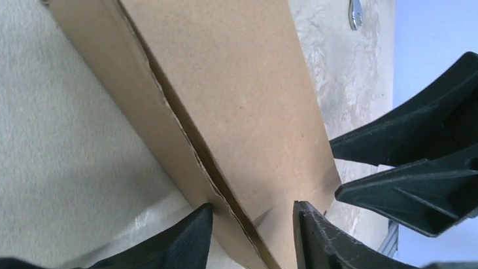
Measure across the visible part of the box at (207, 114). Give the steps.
Actual size ≈ 9.8 cm
Endpoints: (153, 154), (299, 47)
Size in the image = √((299 - 153)² + (154 - 47)²) = 181 px
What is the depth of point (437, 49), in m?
0.528
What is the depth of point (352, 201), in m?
0.189
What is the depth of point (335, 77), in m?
0.329
